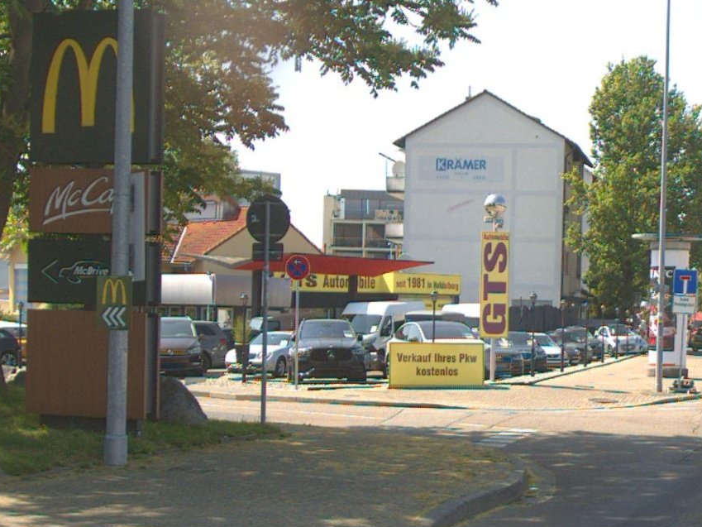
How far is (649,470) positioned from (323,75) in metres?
6.92

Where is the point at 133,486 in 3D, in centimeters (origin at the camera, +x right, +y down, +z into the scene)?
(-188, 185, 1180)

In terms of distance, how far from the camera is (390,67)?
1724cm

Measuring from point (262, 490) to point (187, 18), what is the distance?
5.95 m

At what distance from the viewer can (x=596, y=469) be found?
1519cm

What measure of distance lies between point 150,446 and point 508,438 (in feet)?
21.1

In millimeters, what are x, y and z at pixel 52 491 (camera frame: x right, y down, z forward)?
(-2474, 1816, 11369)

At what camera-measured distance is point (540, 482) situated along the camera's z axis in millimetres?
14240

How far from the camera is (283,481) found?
12.3 m

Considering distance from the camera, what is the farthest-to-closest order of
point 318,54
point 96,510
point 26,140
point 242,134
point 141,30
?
point 318,54 → point 242,134 → point 26,140 → point 141,30 → point 96,510

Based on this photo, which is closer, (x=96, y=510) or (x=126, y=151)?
(x=96, y=510)

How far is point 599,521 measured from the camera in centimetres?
1125

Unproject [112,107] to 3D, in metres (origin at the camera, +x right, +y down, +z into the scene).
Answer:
(-2.52, -1.58, 14.70)

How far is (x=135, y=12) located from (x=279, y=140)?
3.96 metres

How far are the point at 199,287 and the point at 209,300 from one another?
854 mm

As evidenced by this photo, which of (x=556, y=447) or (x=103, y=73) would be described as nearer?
(x=103, y=73)

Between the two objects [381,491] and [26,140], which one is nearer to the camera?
[381,491]

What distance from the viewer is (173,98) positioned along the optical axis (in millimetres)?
18037

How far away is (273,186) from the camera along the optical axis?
2119 cm

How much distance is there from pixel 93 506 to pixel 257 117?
7048 millimetres

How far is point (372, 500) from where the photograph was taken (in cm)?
1161

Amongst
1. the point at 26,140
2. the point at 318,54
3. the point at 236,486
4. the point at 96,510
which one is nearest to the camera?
the point at 96,510

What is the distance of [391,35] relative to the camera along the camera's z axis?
17242 mm
